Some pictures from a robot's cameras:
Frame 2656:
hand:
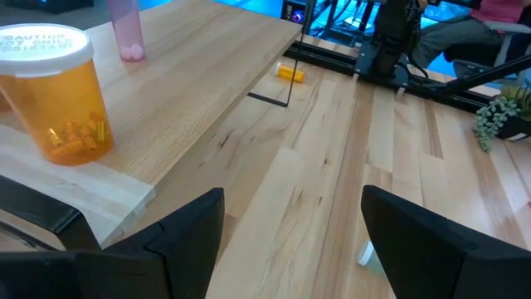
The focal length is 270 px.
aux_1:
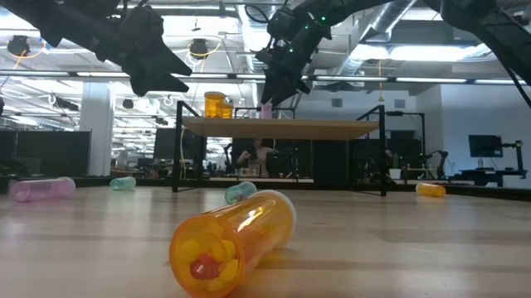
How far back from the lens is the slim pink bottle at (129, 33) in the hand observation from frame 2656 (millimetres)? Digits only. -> 237
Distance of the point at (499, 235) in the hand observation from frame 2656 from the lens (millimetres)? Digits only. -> 357
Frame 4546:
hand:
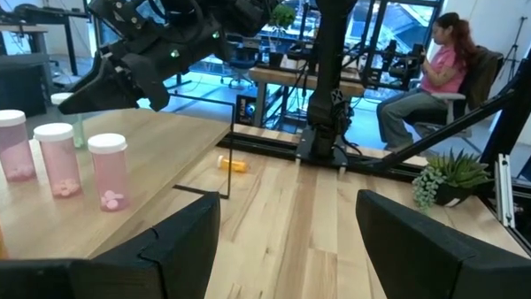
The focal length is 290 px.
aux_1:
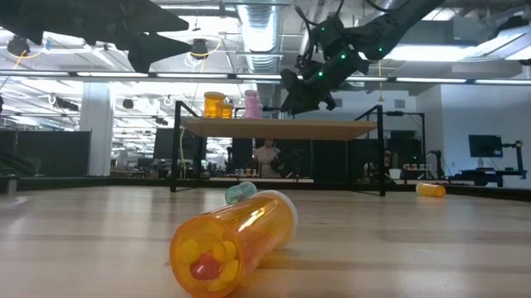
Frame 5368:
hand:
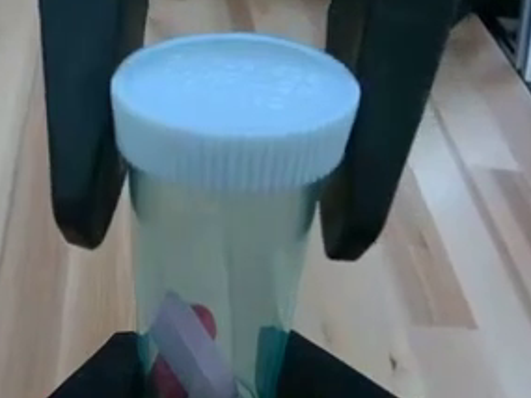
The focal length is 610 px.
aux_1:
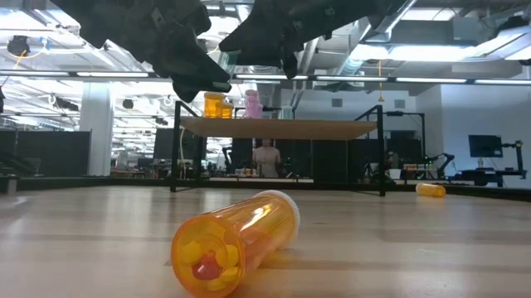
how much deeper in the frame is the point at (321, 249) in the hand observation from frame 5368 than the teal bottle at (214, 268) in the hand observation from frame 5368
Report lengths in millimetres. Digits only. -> 290
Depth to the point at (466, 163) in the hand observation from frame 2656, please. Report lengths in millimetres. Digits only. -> 461
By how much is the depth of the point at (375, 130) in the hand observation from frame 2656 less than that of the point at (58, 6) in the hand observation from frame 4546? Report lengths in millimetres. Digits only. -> 2844
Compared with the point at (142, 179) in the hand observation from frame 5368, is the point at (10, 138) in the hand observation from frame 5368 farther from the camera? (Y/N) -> Y
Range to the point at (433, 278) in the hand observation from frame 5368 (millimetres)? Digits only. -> 366
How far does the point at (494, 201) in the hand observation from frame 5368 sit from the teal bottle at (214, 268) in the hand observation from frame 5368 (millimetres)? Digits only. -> 400
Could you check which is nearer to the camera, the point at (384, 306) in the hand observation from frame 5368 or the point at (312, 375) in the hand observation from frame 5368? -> point at (312, 375) in the hand observation from frame 5368
